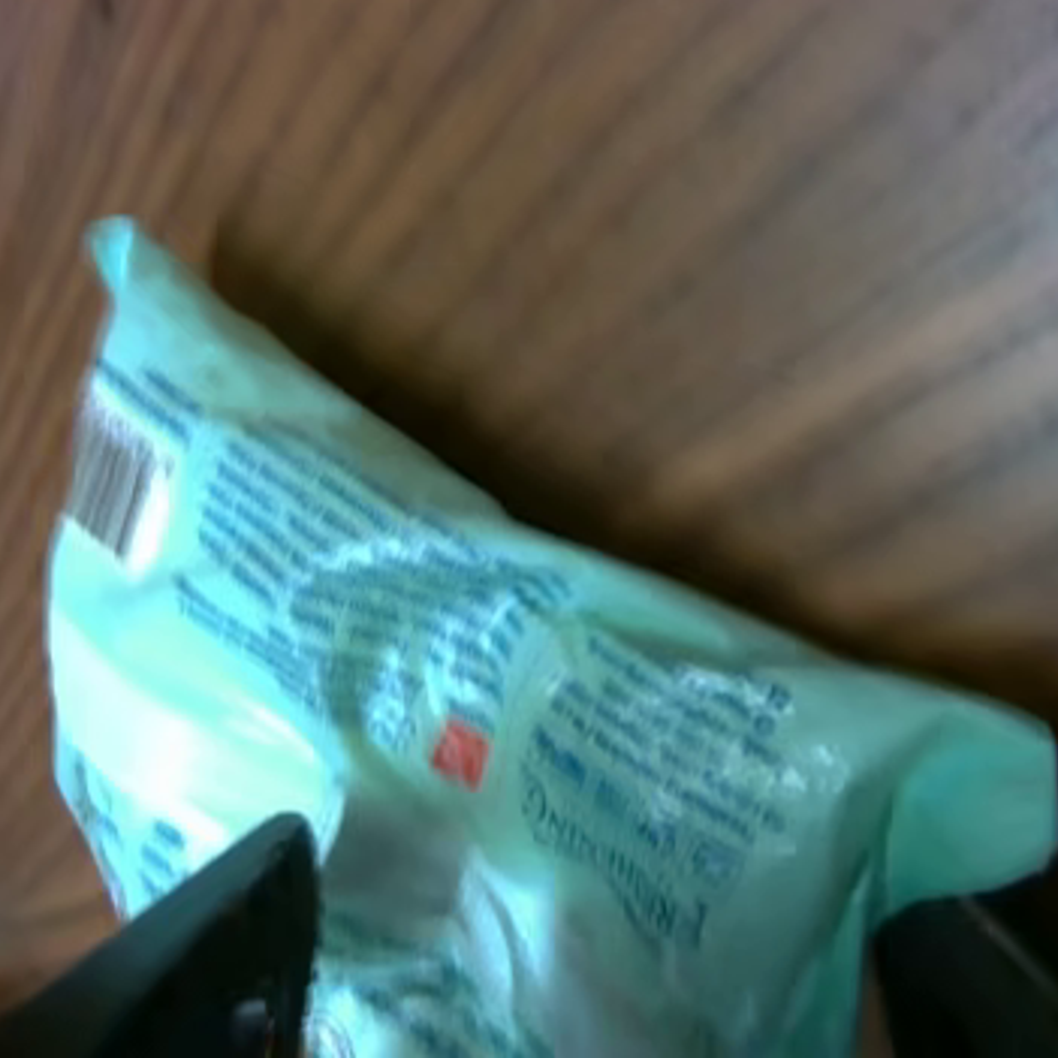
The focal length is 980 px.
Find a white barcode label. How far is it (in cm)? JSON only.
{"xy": [116, 495], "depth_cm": 11.5}
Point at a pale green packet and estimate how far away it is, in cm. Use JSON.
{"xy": [634, 803], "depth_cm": 8.5}
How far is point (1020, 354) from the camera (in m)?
0.085
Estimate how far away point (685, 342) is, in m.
0.103
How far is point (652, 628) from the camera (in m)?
0.091
